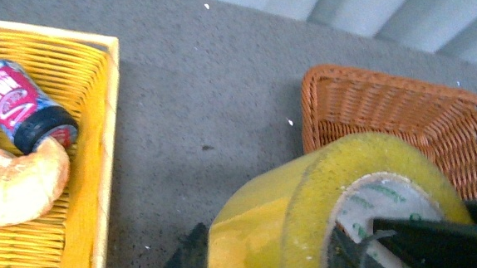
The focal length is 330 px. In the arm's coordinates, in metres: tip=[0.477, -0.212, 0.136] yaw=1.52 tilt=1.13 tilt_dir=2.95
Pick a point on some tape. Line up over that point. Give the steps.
Tape: at (255, 252)
Where the gripper would land: (262, 235)
Offset right in the picture ≈ -0.004 m
Offset up in the picture ≈ -0.006 m
Picture right, in the arm's axes = (cos(yaw), sin(yaw)) = (cos(1.52), sin(1.52)) = (0.051, 0.999)
Picture up, in the arm's axes = (-sin(yaw), cos(yaw)) = (-0.999, 0.051)
Move = offset right × picture right + offset up × picture up = -0.004 × (0.051, 0.999) + (-0.006) × (-0.999, 0.051) = (0.006, -0.004) m
Goal = tip + move = (0.477, -0.212) + (0.006, -0.004) = (0.483, -0.216) m
Length of the move = √(0.006² + (-0.004)²) = 0.007 m
Already lined up (within 0.02 m)? 0.007 < 0.02, so yes
